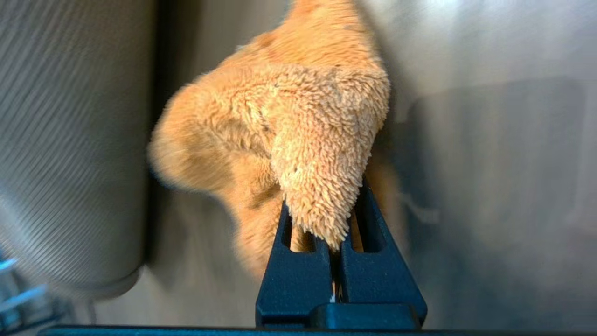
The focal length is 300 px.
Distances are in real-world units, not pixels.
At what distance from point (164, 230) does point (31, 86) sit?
0.531 feet

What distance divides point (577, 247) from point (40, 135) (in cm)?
28.0

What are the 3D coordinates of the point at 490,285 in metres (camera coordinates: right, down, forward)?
(0.087, 0.053, 0.135)

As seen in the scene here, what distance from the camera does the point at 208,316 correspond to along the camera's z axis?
0.908ft

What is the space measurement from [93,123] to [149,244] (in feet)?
0.551

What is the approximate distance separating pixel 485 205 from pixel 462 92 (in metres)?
0.049

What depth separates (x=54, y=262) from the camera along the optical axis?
247 mm

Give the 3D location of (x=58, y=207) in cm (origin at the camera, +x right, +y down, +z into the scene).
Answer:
(-17.8, 2.8, 21.9)

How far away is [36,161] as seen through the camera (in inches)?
7.56

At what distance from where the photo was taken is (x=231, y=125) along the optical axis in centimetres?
12.9

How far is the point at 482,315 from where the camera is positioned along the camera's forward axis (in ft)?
0.445

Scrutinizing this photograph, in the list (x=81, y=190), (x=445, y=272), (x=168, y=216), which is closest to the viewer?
(x=445, y=272)

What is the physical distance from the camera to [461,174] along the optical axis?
0.129 m

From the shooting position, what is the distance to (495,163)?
0.121 m

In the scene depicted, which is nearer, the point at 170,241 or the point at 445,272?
the point at 445,272

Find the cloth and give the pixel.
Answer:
(298, 139)

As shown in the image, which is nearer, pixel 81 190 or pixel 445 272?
pixel 445 272

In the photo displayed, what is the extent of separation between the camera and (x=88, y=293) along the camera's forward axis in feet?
0.919
